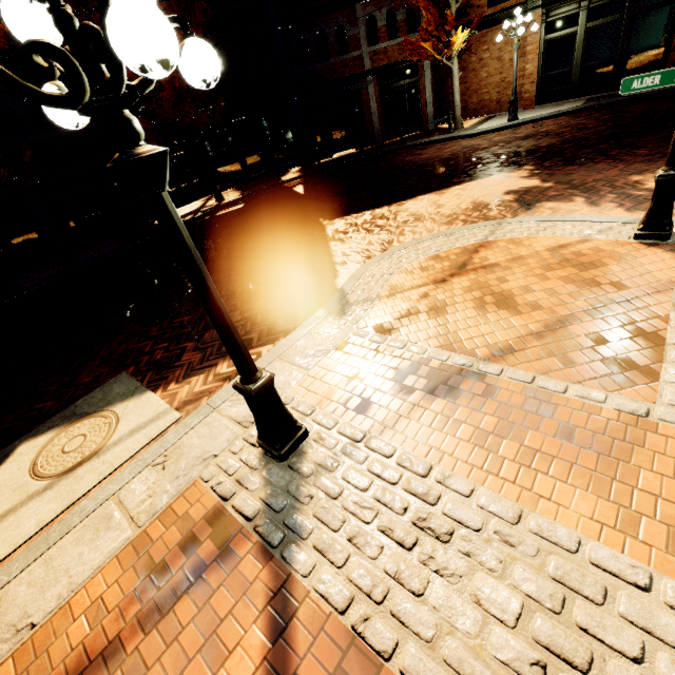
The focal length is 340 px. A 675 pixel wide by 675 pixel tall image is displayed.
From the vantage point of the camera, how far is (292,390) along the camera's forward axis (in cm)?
399

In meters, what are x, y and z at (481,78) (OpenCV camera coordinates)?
(7.18, -12.91, 16.83)

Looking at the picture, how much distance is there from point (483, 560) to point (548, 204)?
7.16m

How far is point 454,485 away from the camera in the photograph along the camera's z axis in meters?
2.62

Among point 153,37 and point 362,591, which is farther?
point 362,591

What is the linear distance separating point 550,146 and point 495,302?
937 cm

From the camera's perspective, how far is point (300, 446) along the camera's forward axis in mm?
3279

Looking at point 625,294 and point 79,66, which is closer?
point 79,66

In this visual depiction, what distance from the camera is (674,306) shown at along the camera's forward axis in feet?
11.7

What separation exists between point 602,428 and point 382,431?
179cm

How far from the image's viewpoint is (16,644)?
2.46 m

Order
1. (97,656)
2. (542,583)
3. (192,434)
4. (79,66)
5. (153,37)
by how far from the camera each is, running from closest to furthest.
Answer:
(153,37)
(79,66)
(542,583)
(97,656)
(192,434)

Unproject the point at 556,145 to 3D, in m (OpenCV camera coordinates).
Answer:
(6.76, -5.94, 10.42)

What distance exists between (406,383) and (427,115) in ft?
65.8

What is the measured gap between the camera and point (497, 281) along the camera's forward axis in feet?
15.8

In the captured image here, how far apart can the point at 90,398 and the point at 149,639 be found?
3.93 metres

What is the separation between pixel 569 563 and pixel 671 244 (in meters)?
4.76

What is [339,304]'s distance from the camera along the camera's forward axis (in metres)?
5.36

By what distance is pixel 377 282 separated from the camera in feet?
19.1

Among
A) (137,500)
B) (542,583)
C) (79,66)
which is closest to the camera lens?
(79,66)

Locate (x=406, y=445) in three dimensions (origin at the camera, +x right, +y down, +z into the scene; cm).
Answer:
(62, 97, 303)

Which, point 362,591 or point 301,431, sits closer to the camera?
point 362,591

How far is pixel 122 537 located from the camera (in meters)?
2.95
